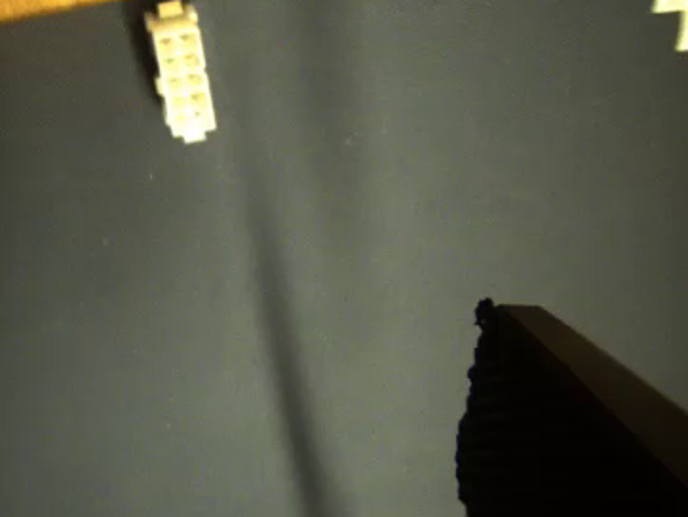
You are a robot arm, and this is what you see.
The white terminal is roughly 1.1 cm across.
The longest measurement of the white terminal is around 3.3 cm.
